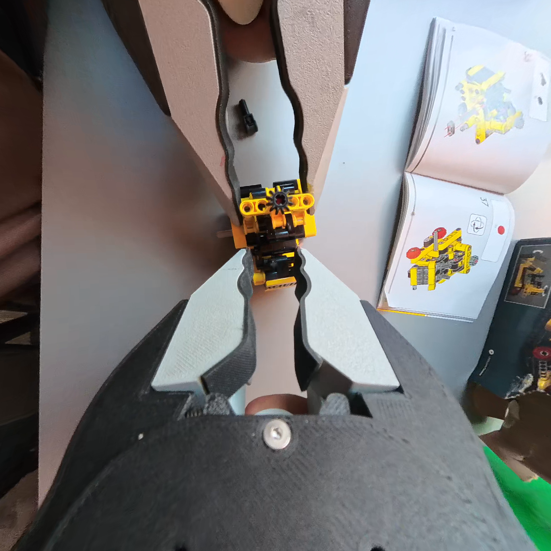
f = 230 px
Measured from the camera, the surface at <149, 105> is 16.4 centimeters away.
The surface at <370, 185> sits 19.3 centimeters from the camera.
Between the surface at <202, 161> and the surface at <62, 336>, the greater distance from the camera belongs to the surface at <62, 336>.
The estimated depth of the surface at <71, 184> from the camera is 16.3 centimeters.
Seen from the camera, the surface at <400, 69> lies at a depth of 18.6 centimeters.
Measured from the camera, the surface at <544, 506> is 17.1 centimeters away.
